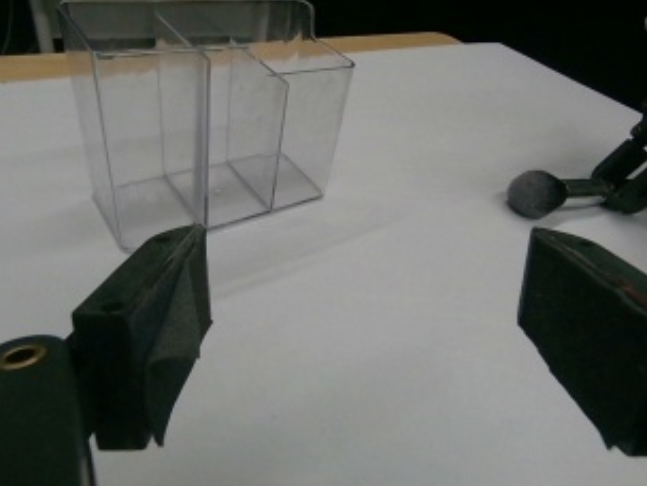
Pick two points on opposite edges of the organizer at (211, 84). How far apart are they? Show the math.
True span ~ 13.1 cm
Edge pixels: (82, 128), (349, 75)
Apparent span = sqrt((349 - 82)**2 + (128 - 75)**2) = 272 px
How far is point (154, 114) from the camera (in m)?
0.190
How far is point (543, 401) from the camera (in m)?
0.207
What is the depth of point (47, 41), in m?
1.413
